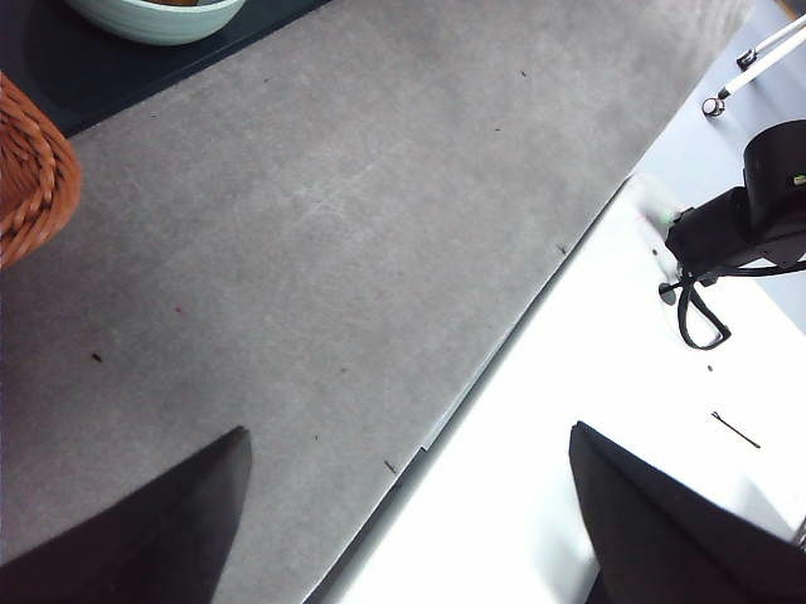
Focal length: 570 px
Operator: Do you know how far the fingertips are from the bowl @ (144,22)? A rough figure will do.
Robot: Roughly 27 cm
